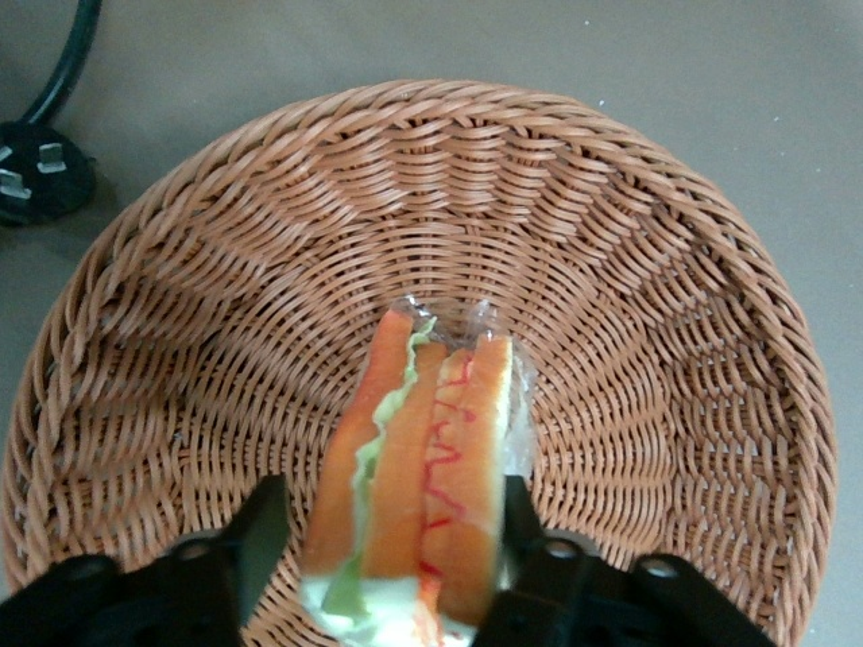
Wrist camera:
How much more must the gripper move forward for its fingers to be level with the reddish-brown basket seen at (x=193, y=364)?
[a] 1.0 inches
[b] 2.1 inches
b
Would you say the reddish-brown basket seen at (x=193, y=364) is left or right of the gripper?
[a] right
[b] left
b
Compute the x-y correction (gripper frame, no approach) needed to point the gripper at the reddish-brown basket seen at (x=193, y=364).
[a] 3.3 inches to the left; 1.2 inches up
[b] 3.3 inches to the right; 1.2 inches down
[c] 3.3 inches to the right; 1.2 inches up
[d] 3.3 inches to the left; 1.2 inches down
a
